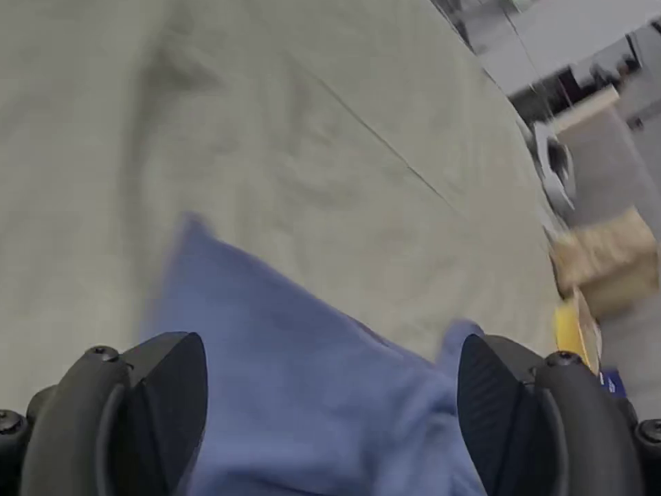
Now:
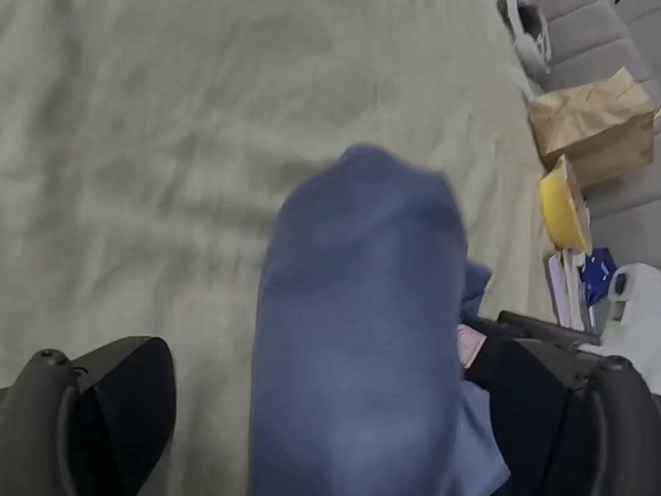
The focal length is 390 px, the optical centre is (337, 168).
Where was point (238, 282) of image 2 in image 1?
[377, 390]
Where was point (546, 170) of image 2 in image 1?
[562, 300]
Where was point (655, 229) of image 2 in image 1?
[658, 350]
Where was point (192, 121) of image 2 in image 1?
[357, 309]
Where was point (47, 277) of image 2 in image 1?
[310, 389]
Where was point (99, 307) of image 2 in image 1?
[328, 401]
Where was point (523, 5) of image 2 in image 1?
[552, 143]
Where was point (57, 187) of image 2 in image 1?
[311, 348]
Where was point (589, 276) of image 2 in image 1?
hidden
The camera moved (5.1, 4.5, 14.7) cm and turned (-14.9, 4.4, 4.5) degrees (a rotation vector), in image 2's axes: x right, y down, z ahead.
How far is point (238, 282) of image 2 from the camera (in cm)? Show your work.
In image 1: (377, 390)
Lens distortion: too large to triangulate
Estimated depth ~ 12.8 cm
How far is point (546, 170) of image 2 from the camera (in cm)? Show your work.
In image 1: (562, 300)
Lens distortion: too large to triangulate
Estimated depth ~ 70.1 cm
